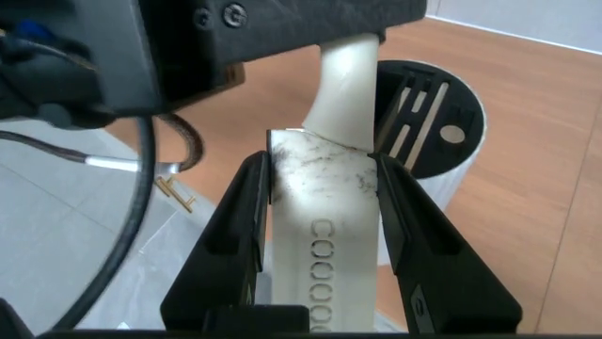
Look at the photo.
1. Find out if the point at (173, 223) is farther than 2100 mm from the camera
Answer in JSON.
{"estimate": false}
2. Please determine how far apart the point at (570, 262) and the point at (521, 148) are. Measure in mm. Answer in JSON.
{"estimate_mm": 180}
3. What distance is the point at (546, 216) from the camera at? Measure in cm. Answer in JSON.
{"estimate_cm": 40.6}
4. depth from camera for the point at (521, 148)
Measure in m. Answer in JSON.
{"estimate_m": 0.473}
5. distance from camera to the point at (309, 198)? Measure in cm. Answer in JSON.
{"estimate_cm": 13.5}
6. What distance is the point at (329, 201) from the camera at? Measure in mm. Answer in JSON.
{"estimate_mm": 135}
